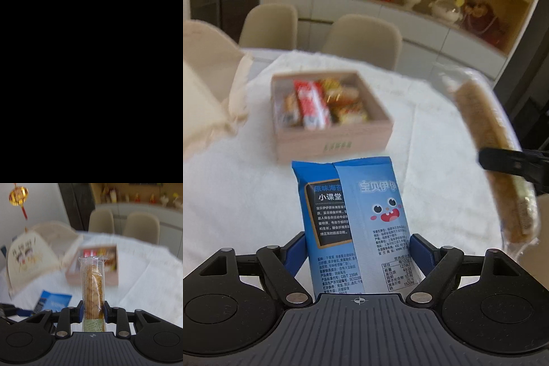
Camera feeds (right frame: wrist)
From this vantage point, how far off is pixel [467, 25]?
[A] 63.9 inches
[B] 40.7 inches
[B]
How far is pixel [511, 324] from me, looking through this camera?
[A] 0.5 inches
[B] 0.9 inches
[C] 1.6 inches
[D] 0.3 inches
[C]
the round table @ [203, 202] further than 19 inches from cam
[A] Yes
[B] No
[B]
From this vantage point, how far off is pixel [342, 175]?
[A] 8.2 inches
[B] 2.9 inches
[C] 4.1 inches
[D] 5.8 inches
[D]
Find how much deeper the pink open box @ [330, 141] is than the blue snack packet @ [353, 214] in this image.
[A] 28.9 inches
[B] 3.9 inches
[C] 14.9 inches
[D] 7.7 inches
[D]
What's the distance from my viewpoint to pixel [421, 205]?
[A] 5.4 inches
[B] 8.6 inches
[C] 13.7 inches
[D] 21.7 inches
[C]
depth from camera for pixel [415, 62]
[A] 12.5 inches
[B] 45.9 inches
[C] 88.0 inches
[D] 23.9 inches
[B]
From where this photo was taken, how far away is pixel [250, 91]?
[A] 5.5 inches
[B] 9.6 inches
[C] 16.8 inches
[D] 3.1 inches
[C]
